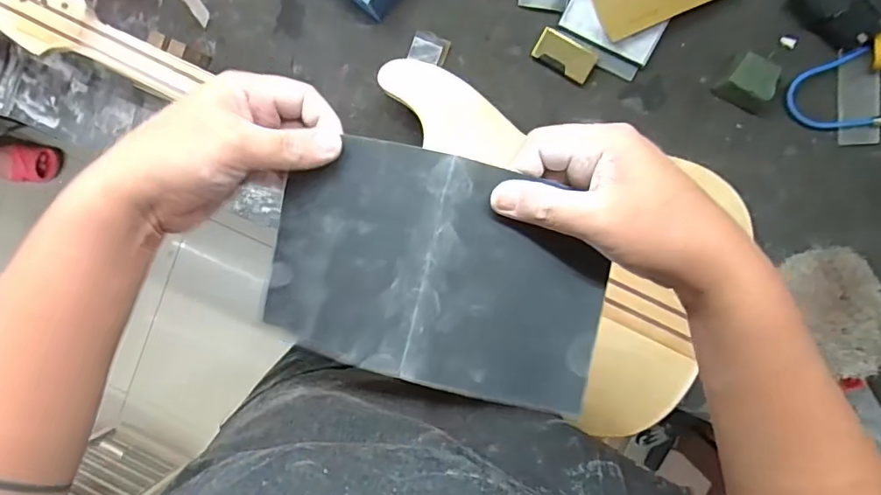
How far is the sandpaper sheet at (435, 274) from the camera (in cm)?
33.1
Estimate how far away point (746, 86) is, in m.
0.543
